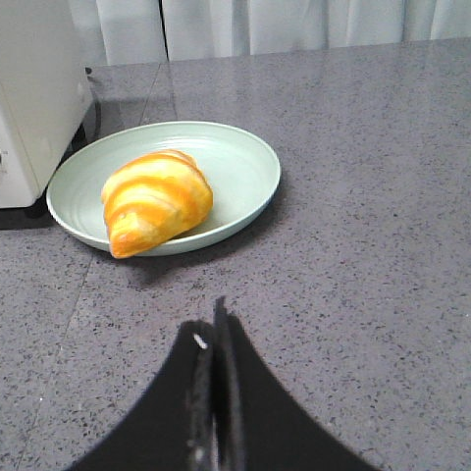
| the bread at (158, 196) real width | 3.1 inches. |
